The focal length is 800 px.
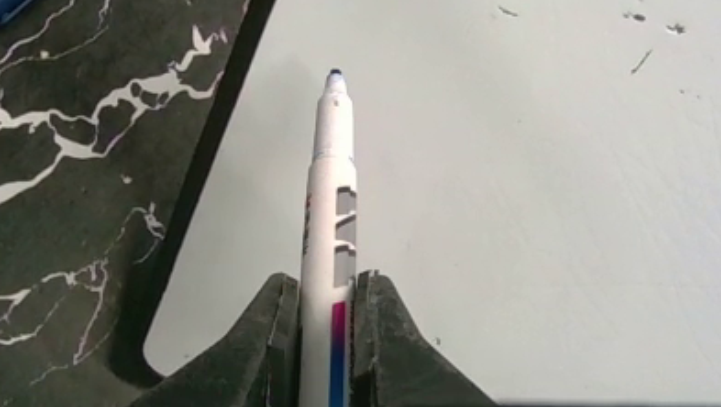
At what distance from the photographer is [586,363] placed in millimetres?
294

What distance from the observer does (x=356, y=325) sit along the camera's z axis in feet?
0.413

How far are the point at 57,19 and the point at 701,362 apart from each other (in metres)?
0.289

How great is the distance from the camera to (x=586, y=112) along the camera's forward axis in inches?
8.94

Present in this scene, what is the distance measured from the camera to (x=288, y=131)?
230 millimetres

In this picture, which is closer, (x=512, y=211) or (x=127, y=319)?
(x=512, y=211)

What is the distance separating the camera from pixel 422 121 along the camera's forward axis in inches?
9.01

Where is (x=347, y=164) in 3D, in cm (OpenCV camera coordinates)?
(-0.3, -0.8, 16.0)

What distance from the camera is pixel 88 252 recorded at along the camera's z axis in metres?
0.313

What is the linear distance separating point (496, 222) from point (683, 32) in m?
0.079

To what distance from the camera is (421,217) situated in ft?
0.821

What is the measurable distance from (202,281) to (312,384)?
148 millimetres

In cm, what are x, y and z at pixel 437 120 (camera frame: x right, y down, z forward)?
(2.2, -2.4, 22.8)

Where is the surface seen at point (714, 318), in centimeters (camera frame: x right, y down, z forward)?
(12.6, 4.1, 28.0)

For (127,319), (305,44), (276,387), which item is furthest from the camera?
(127,319)

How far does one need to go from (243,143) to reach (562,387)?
0.520ft

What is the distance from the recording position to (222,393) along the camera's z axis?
0.089m

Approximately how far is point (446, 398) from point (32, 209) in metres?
0.264

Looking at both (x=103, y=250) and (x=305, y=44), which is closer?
(x=305, y=44)

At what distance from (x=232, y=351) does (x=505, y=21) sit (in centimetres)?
13.6

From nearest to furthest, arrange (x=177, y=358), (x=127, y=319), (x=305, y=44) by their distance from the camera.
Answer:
1. (x=305, y=44)
2. (x=177, y=358)
3. (x=127, y=319)

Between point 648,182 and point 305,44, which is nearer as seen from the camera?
point 305,44

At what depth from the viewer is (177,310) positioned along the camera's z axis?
273 millimetres
